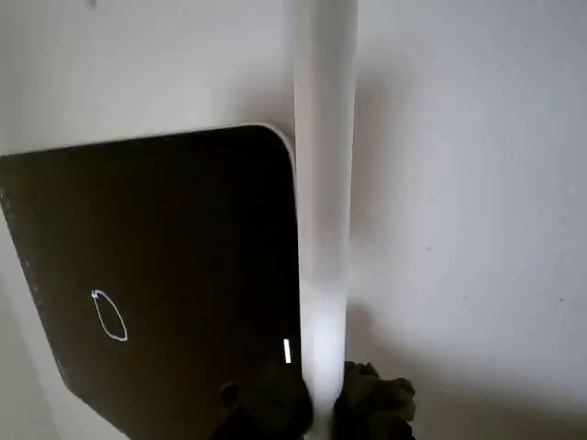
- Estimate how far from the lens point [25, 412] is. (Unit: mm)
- That's 385 mm.
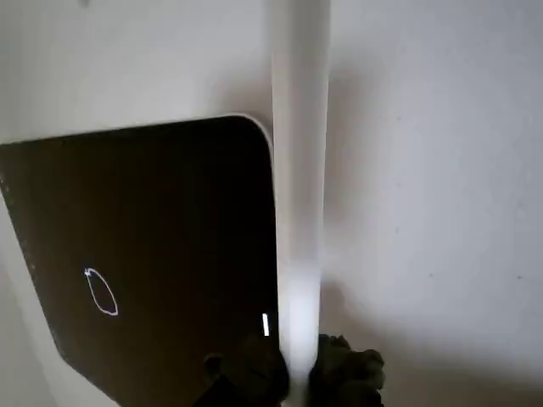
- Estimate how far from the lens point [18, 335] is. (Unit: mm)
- That's 377 mm.
